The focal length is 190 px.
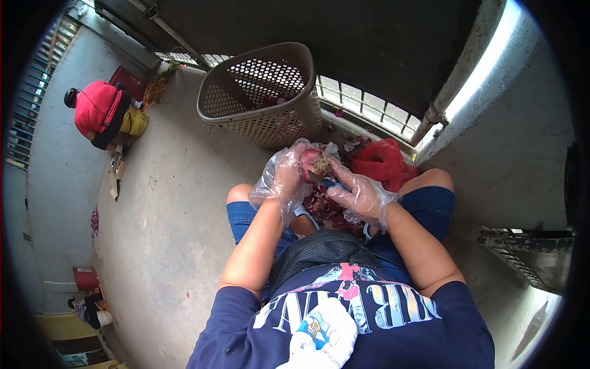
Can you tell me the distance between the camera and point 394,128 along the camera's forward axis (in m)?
0.704

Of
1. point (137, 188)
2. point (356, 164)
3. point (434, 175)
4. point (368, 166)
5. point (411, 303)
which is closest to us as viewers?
point (411, 303)

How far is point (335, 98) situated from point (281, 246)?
709 millimetres

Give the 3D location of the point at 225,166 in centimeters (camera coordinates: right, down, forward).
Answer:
(-37.0, -11.6, 99.4)

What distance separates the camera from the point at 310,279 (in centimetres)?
29.1

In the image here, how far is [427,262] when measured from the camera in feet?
0.777

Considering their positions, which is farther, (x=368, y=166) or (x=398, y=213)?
(x=368, y=166)

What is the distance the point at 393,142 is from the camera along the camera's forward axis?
1.935ft

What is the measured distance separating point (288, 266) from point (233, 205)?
208 mm

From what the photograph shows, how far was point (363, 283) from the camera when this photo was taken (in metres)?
0.226

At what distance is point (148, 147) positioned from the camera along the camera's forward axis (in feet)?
4.290

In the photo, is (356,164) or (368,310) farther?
(356,164)

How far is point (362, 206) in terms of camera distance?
10.69 inches

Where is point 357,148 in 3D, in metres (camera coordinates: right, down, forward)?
(0.295, -0.177, 0.806)

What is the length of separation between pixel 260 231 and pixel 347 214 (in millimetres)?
147

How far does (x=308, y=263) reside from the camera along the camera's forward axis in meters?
0.341

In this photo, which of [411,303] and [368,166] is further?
[368,166]

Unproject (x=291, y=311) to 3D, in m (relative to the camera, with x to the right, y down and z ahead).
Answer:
(-0.001, 0.153, 0.198)

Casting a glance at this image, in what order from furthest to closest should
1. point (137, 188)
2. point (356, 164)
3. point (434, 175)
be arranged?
point (137, 188) → point (356, 164) → point (434, 175)

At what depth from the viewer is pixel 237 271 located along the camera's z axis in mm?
286

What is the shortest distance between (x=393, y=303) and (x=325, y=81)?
3.442 ft

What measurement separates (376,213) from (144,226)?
1637 mm

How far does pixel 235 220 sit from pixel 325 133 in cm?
59.8
